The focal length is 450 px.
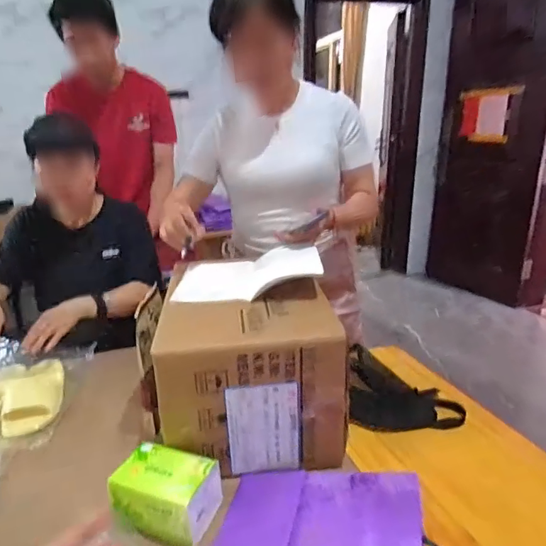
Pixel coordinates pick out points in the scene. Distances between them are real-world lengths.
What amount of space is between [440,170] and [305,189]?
6.032ft

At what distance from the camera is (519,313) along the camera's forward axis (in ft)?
7.393

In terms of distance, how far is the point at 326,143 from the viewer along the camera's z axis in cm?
102.1

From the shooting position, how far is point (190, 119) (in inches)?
95.87

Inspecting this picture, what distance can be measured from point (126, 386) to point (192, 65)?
75.48 inches

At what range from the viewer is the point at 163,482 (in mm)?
588

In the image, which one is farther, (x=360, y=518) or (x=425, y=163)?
(x=425, y=163)

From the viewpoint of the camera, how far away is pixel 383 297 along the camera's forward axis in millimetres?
2686

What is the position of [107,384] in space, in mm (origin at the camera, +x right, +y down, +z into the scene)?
(-334, 224, 884)

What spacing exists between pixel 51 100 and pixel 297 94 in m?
0.880

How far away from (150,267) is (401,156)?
80.01 inches

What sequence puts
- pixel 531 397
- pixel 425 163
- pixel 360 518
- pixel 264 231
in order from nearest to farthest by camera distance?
pixel 360 518 < pixel 264 231 < pixel 531 397 < pixel 425 163

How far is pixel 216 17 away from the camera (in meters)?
0.879

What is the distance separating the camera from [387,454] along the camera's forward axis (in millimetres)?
761

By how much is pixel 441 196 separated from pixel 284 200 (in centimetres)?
187.1

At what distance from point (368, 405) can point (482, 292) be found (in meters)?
1.973

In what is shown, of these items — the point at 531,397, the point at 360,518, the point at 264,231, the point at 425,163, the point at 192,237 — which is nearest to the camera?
the point at 360,518

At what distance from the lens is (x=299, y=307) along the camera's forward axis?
0.720 metres

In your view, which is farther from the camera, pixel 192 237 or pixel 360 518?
pixel 192 237

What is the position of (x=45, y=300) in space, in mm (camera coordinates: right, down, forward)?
(-615, 74, 1175)

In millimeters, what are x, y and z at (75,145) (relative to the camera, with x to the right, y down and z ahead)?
(-469, -302, 1036)

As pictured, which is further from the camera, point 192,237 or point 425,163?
point 425,163

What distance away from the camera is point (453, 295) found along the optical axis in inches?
95.57
